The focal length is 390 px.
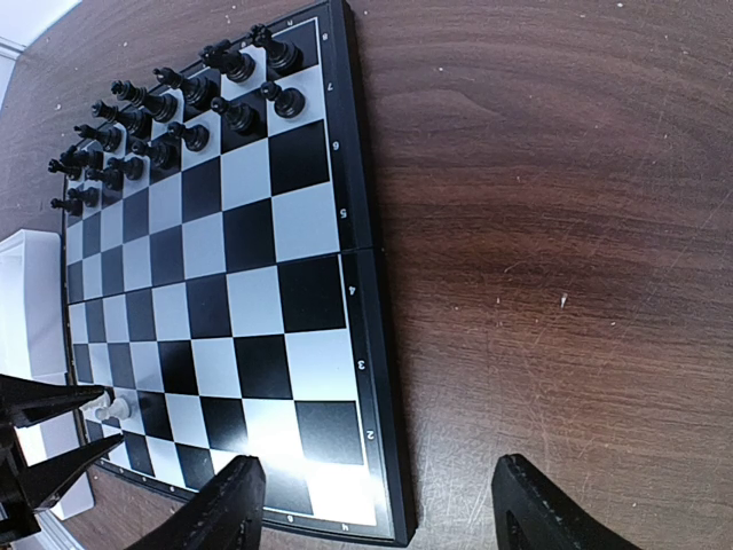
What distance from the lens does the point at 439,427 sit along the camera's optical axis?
0.540ft

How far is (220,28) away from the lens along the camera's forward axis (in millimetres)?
222

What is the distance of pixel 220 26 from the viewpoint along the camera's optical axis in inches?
8.74

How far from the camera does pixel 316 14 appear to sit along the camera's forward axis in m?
0.175

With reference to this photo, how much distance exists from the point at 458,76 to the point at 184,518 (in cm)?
19.3

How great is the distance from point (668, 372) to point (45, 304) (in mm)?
447

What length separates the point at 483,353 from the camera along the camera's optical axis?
0.159m

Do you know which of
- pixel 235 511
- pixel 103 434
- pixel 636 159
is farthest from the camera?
pixel 103 434

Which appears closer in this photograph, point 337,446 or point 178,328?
point 337,446

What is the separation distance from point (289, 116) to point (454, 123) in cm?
7.9

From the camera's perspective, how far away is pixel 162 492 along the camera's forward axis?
8.24 inches

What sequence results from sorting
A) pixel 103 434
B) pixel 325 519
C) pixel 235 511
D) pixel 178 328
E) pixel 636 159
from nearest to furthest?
pixel 235 511, pixel 636 159, pixel 325 519, pixel 178 328, pixel 103 434

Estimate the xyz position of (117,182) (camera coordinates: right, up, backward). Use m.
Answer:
(-0.177, 0.062, -0.226)

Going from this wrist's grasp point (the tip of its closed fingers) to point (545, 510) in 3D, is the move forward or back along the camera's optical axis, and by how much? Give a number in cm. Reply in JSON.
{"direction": "back", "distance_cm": 2.9}

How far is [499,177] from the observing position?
15.8cm

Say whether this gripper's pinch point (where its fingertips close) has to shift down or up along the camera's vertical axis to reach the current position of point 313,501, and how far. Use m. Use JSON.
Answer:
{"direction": "down", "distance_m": 0.058}

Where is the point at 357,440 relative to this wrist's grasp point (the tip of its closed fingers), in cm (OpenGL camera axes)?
(-0.8, -2.0, -6.9)

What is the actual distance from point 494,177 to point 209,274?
0.148m

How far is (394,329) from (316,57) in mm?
138

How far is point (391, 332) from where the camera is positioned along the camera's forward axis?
0.168 metres

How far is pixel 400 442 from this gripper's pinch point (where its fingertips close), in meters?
0.072

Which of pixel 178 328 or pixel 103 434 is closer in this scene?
pixel 178 328

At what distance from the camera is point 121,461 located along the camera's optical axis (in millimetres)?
225

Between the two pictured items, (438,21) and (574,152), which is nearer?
(574,152)

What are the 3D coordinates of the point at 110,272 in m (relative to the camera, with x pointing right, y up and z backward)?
(-0.181, 0.000, -0.227)

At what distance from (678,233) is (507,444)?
0.119 metres

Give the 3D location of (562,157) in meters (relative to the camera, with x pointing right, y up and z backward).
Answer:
(0.082, 0.049, -0.149)
